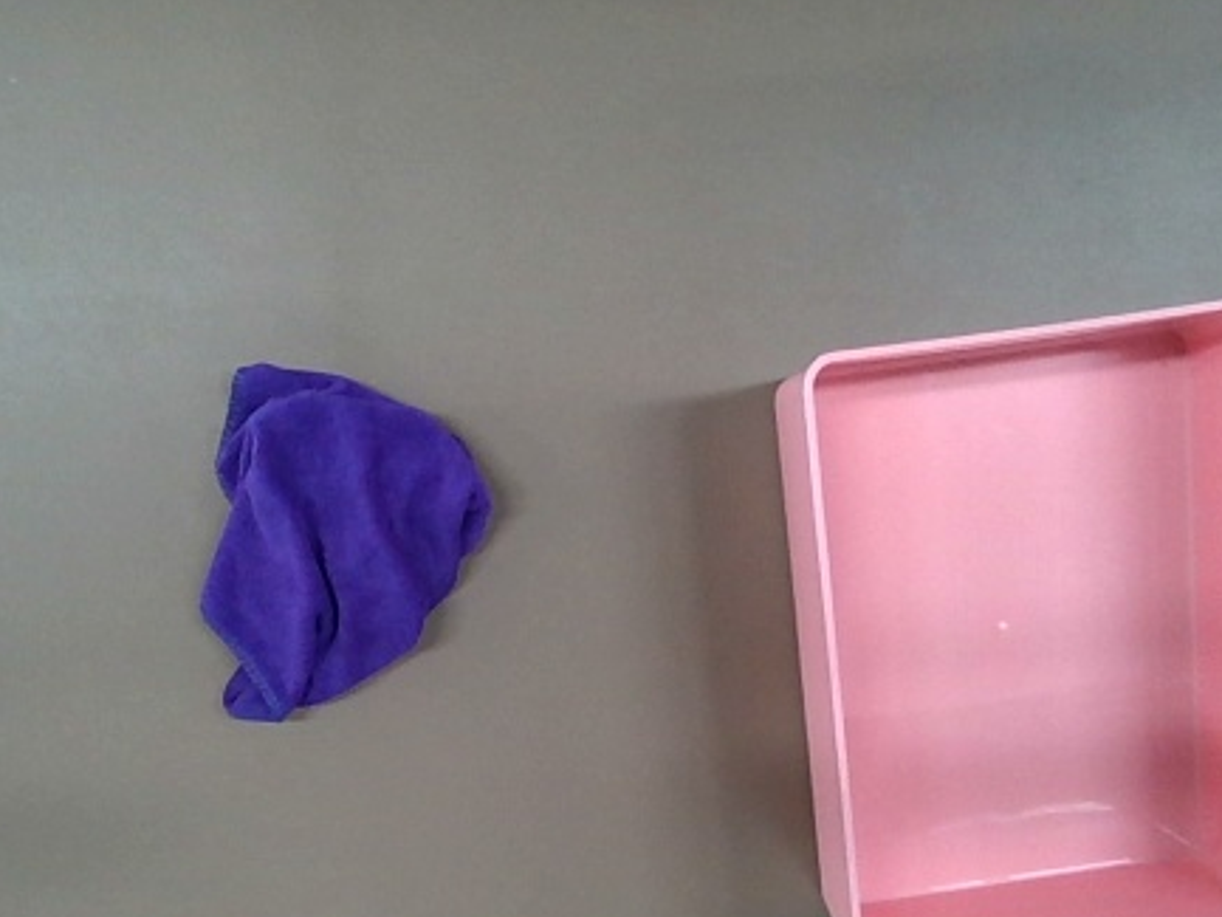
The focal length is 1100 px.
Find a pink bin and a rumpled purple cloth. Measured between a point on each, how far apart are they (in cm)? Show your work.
Pink bin: pixel (822, 687), depth ≈ 54.5 cm
Rumpled purple cloth: pixel (337, 574), depth ≈ 56.1 cm
Difference across the image ≈ 25.1 cm
Depth difference = 56.1 − 54.5 = 1.6 cm
Distance = √(difference across the image² + depth difference²) = √(25.1² + 1.6²) = 25.2 cm
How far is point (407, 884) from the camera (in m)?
0.62
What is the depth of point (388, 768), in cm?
60.9
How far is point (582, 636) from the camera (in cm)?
59.8
